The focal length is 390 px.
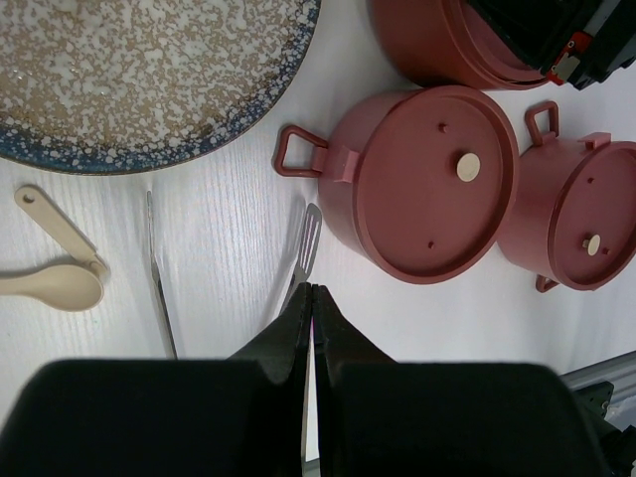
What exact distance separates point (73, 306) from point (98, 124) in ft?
0.41

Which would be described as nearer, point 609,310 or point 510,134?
point 510,134

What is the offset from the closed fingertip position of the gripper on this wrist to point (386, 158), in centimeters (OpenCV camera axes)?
(4.7, -7.6, 11.3)

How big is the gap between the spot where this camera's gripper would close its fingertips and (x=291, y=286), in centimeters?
17.9

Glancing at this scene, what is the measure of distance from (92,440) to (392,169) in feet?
0.84

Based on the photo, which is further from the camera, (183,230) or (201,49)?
(183,230)

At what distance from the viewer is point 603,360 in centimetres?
57.4

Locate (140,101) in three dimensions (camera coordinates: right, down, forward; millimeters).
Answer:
(-114, -89, 245)

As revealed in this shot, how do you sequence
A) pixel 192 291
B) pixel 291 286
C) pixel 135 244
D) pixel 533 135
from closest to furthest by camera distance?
pixel 135 244, pixel 192 291, pixel 291 286, pixel 533 135

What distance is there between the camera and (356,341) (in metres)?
0.09

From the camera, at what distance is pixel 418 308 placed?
1.307 ft

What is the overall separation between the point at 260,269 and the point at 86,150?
5.86 inches

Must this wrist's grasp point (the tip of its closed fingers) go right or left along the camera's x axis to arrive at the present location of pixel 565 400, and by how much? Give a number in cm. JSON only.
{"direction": "right", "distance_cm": 2.2}

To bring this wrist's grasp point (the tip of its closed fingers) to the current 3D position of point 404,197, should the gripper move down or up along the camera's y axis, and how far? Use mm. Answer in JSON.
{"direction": "up", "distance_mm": 52}

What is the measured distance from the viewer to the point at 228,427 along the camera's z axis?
0.03 meters

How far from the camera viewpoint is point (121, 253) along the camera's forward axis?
10.80 inches

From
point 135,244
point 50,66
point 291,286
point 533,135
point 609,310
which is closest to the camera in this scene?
point 50,66

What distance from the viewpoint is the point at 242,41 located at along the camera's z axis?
0.844 feet

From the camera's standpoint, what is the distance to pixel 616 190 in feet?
1.22

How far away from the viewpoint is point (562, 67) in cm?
15.0

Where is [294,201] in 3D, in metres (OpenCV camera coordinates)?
(-0.020, -0.033, 0.313)

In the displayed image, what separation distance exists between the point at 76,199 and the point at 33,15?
106 mm

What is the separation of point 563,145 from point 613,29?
262 millimetres

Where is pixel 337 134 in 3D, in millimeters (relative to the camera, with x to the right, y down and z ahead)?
(14, -82, 295)

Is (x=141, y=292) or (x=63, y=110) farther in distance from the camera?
(x=141, y=292)

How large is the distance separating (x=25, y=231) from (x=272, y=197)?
0.545 feet

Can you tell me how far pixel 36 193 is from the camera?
24.1cm
